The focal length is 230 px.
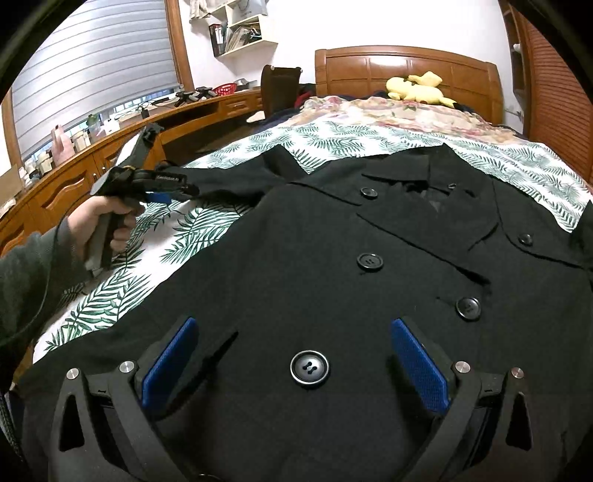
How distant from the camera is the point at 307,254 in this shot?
0.669 feet

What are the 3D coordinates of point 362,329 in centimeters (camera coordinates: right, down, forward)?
(4.5, 5.1, 14.1)

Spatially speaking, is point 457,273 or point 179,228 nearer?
point 457,273

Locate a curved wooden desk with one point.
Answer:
(122, 145)

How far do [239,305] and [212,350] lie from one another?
4.2cm

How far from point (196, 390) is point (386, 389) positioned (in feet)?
0.36

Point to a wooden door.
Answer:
[556,93]

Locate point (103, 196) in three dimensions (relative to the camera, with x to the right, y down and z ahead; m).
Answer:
(-0.247, -0.072, 0.213)

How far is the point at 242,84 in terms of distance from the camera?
5.491ft

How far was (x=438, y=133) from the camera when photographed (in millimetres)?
643

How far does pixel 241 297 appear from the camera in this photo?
0.17m

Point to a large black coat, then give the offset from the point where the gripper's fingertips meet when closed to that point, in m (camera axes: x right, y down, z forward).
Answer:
(334,267), offset (0.032, -0.024, 0.061)

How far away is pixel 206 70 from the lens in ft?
4.66

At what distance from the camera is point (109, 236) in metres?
0.23

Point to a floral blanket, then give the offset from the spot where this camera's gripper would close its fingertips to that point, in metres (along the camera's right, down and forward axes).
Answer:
(389, 108), offset (0.543, -0.859, 0.908)

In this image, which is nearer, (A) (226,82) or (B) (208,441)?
(B) (208,441)

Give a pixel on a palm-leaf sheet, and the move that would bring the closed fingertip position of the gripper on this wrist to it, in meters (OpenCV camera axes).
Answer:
(208, 226), offset (-0.116, -0.071, 0.163)

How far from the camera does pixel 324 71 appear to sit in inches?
52.80

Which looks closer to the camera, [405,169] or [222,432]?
[222,432]

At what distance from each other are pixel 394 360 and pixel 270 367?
75 mm

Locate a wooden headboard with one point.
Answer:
(408, 65)

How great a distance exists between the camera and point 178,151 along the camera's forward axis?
113.8cm

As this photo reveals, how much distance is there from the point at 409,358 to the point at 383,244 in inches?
5.32
